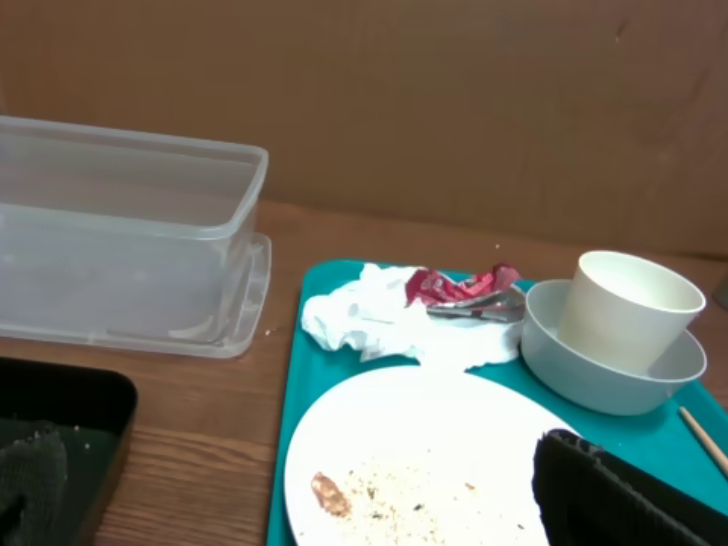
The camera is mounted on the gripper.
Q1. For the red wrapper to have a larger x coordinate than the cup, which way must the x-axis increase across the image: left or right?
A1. Left.

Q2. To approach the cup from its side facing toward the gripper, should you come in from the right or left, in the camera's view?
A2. Left.

